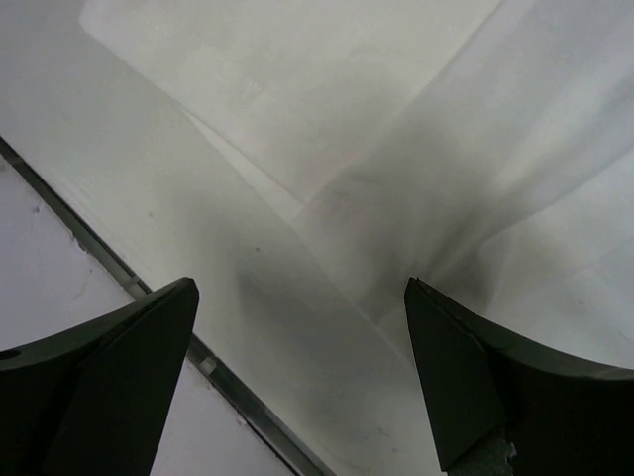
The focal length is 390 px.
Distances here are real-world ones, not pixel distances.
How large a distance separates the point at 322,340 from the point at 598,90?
0.143m

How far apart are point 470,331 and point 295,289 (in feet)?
0.326

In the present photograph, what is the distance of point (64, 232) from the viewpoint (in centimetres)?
21.0

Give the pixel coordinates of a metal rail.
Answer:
[145, 289]

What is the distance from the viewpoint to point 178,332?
130 mm

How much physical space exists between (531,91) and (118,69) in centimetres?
17.0

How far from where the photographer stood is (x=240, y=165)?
0.169 m

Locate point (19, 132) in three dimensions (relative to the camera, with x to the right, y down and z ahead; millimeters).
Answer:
(-159, -60, 205)

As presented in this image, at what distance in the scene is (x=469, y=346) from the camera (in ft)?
0.293

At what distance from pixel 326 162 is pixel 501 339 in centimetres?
9.6

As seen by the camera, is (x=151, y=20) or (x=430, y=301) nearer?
(x=430, y=301)

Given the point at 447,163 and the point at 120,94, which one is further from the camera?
the point at 120,94

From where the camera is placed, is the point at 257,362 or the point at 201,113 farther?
the point at 257,362

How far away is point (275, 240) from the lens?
17.6cm

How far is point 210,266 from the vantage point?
0.631 ft

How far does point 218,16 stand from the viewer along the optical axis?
0.152m

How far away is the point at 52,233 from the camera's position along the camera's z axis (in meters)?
0.214

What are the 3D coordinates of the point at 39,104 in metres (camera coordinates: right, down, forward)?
(-0.141, -0.071, 0.195)
